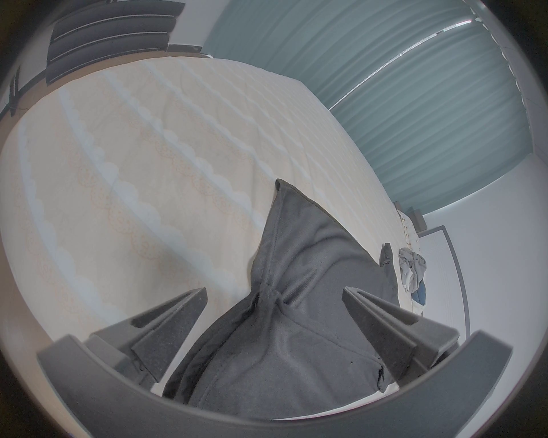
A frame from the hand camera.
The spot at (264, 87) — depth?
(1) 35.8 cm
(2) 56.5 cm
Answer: 1
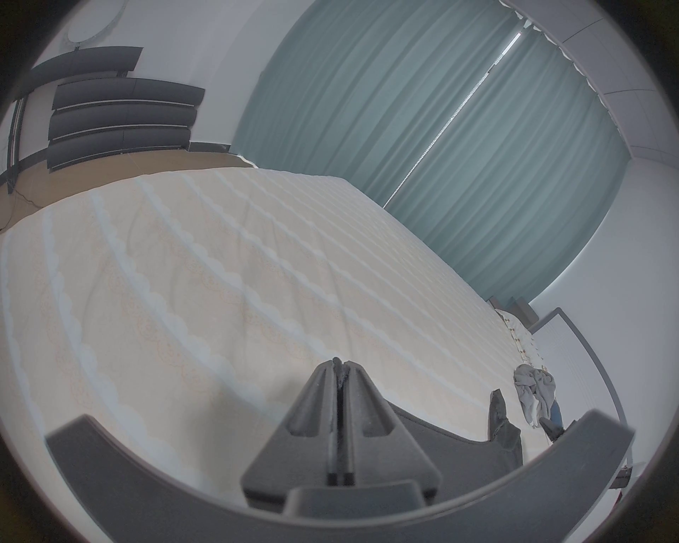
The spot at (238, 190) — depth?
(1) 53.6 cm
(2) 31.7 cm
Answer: 2
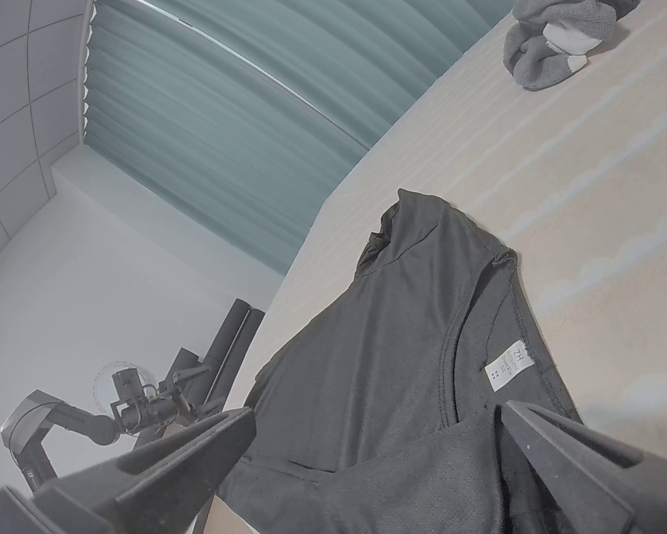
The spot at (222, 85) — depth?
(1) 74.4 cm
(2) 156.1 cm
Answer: 2
